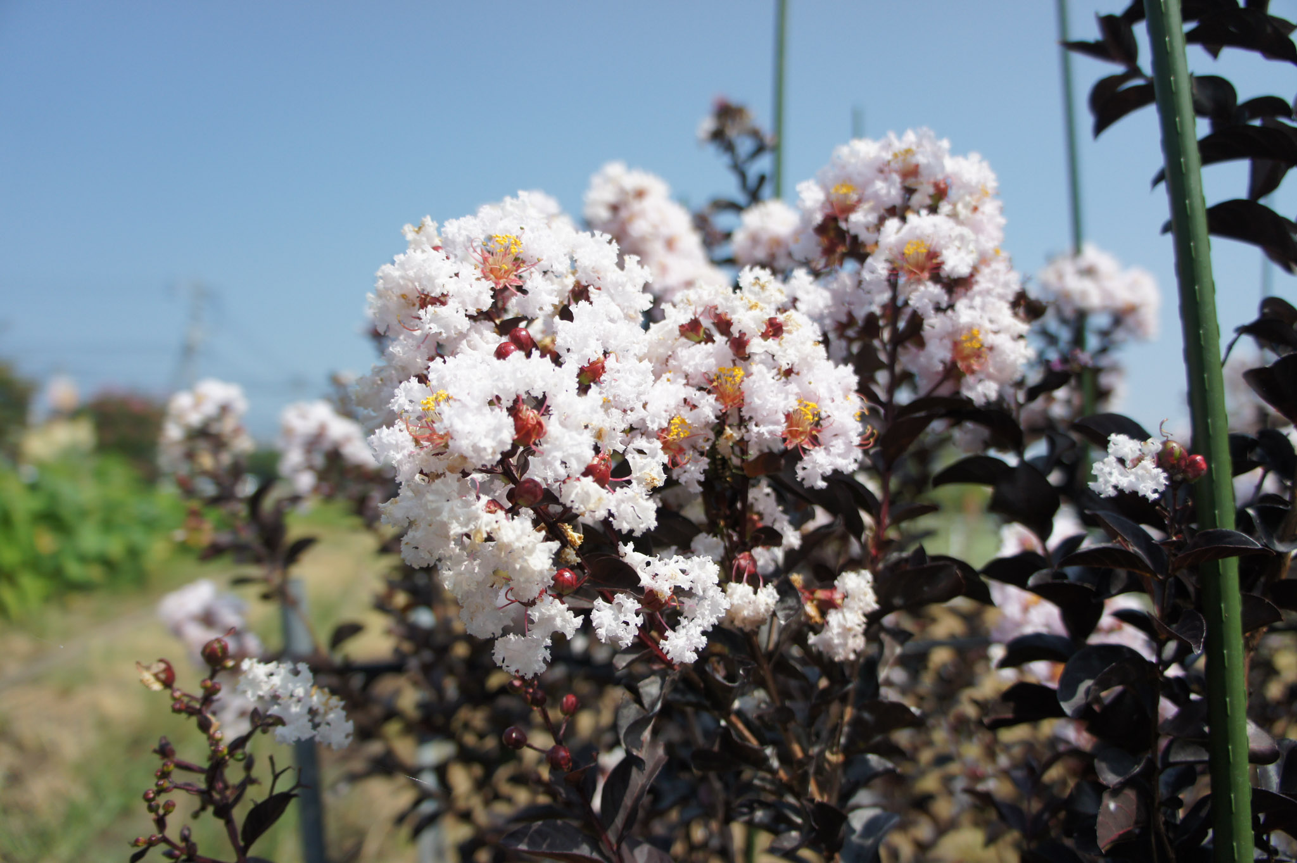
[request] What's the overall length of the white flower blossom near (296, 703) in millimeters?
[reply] 47 mm
